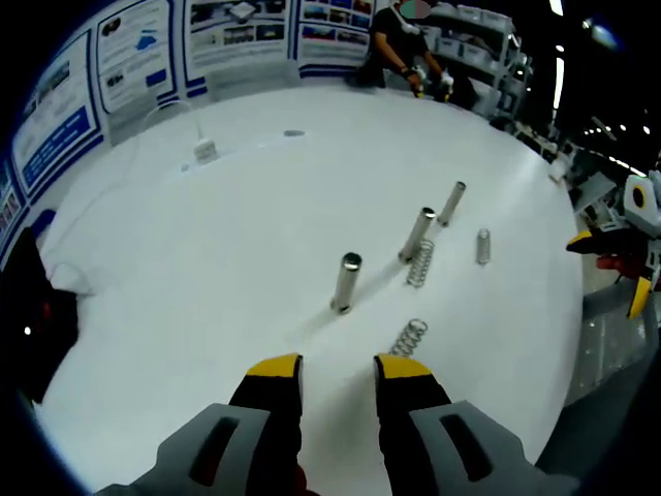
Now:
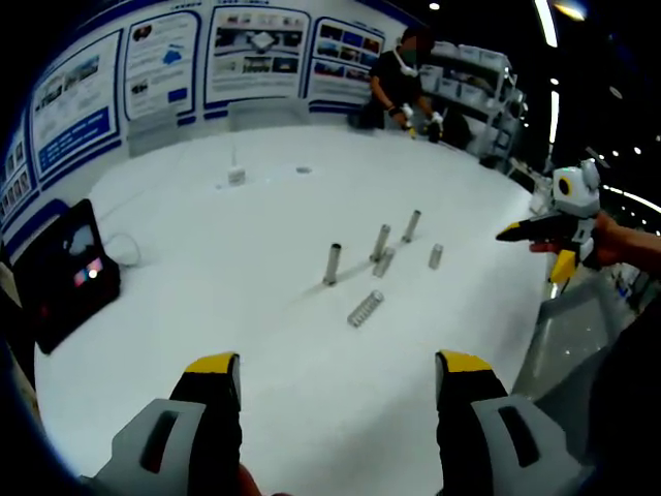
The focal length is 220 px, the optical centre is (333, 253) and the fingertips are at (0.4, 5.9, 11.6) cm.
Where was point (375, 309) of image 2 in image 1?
[419, 343]
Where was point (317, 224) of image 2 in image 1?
[315, 207]
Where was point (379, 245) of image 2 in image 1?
[416, 238]
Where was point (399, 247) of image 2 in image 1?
[435, 235]
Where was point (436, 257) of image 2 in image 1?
[484, 248]
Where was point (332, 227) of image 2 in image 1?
[334, 214]
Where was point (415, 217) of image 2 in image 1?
[458, 192]
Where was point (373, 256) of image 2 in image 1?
[404, 254]
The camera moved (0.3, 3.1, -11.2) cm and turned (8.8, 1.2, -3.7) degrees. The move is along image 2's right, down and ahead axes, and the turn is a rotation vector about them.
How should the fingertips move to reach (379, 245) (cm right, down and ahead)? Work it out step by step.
Same point in image 1: (416, 238)
Lens distortion: small
With the camera's turn undone = (416, 238) rotated by (-8.8, -1.2, 3.7) degrees = (411, 277)
Disparity in x = 411 - 379 = 32 px
Pixels from centre = 411 - 333 = 78 px
Depth = (focal length * move right - pixels from centre * move ahead) / disparity = (220 * 0.3 - 78 * (-11.2)) / 32 = (66 - (-873.6)) / 32 = 939.6 / 32 = 29.4 cm
Right of the camera = (x - centre x) * depth / focal length = (379 - 333) * 29.4 / 220 = 6.1 cm
Down from the camera = (y - centre y) * depth / focal length = (245 - 253) * 29.4 / 220 = -1.1 cm
From the fingertips = (right, down, depth) - fingertips = (6.1, -1.1, 29.4) - (0.4, 5.9, 11.6) = (5.7, -7.0, 17.8) cm
Between the fingers? no
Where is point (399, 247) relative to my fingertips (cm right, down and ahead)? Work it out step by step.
Same point in image 1: (435, 235)
Lens distortion: too large to triangulate
Estimated depth ~ 34.1 cm
Right of the camera ~ 10.5 cm
Down from the camera ~ -0.9 cm
From the fingertips = (right, down, depth) - fingertips = (10.5, -0.9, 34.1) - (0.4, 5.9, 11.6) = (10.1, -6.8, 22.5) cm
Between the fingers? no
